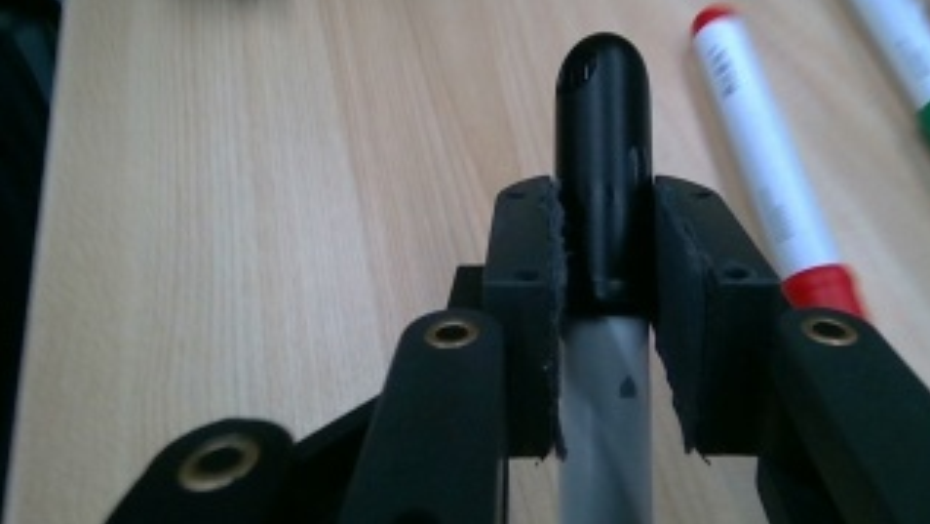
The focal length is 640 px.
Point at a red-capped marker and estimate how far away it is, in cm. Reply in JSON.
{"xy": [817, 282], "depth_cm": 14.5}
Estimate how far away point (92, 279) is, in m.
0.161
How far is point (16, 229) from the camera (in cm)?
20.3
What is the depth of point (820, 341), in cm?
6.6
